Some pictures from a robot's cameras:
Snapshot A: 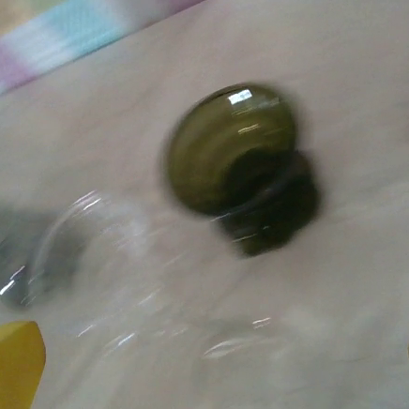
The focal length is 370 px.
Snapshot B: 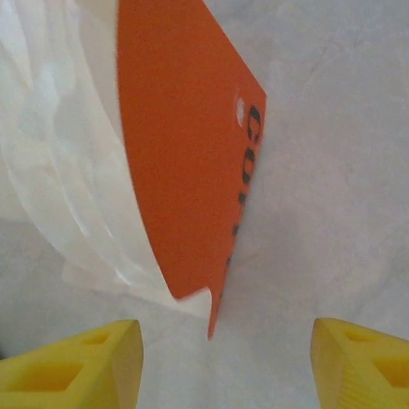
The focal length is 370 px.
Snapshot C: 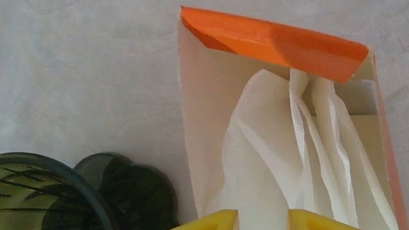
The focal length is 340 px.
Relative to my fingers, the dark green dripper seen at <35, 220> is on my left.
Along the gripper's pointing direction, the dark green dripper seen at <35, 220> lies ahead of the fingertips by three inches.
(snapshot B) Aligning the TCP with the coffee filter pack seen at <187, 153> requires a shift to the left.
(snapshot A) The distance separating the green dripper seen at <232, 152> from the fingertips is eight inches.
